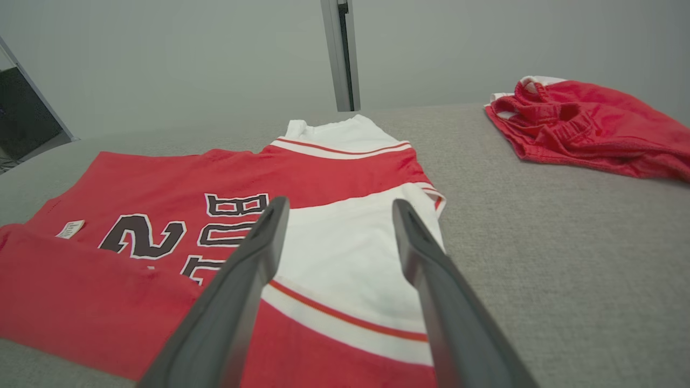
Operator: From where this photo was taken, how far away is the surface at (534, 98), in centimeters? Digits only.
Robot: 29
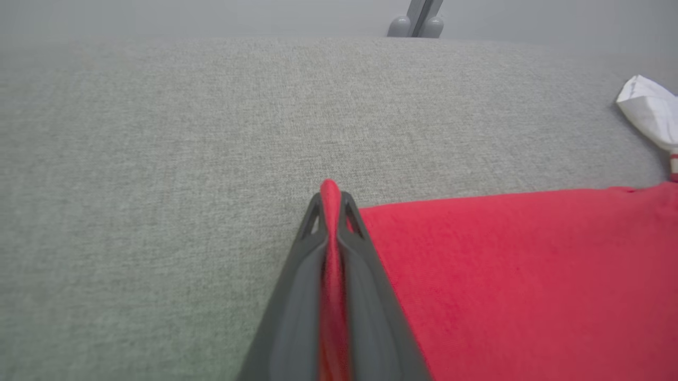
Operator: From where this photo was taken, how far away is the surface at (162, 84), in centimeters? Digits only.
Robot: 17
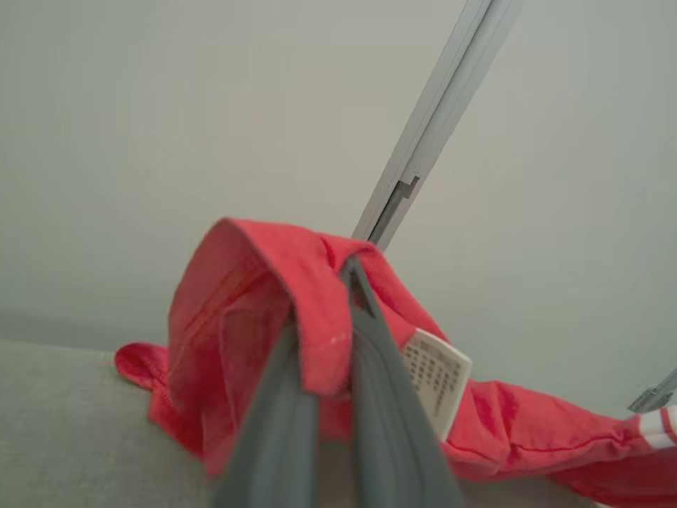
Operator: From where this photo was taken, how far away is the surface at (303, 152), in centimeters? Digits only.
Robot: 44
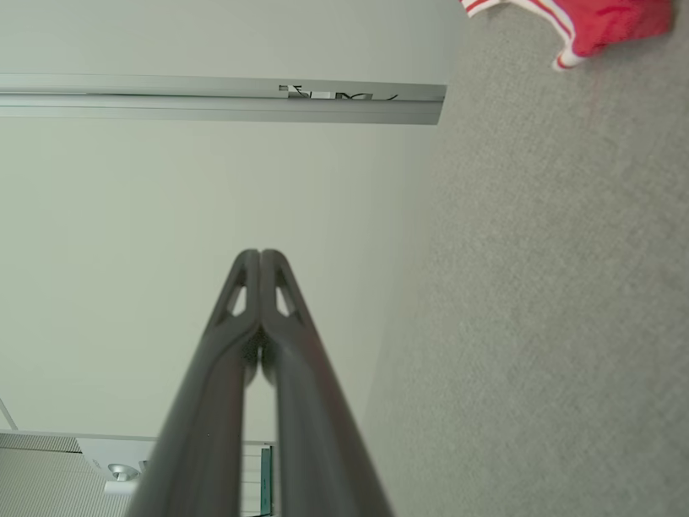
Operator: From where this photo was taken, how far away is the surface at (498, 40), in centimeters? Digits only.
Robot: 28
